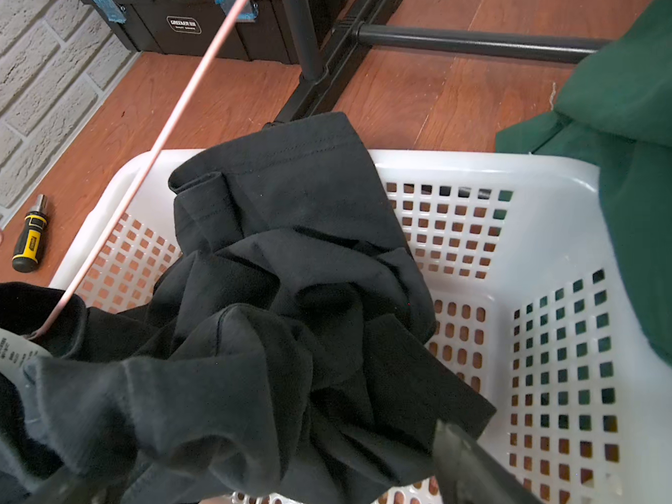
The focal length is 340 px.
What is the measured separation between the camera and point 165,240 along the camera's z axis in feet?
0.985

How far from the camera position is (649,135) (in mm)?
160

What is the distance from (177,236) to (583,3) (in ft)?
1.524

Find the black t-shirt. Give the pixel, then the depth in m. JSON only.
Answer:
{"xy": [287, 298], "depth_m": 0.211}

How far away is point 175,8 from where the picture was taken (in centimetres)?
43.2

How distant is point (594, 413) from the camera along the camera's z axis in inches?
6.49

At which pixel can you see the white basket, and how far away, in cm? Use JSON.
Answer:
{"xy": [546, 179], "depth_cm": 19.7}

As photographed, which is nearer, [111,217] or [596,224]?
[596,224]

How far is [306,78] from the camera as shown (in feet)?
1.210

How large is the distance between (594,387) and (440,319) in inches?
3.96

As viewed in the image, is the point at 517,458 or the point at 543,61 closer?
the point at 517,458

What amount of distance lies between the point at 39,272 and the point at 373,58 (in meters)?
0.491

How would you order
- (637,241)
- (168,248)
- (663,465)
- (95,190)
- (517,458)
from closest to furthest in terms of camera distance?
1. (663,465)
2. (637,241)
3. (517,458)
4. (168,248)
5. (95,190)

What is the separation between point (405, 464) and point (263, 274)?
132mm

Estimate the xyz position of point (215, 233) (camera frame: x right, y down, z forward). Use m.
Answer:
(-0.096, -0.014, 0.252)

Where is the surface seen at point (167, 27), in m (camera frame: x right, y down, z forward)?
(-0.253, -0.314, 0.471)

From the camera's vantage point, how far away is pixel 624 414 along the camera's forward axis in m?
0.151

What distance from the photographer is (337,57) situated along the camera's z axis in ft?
1.274

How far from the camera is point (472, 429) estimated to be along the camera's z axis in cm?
19.5
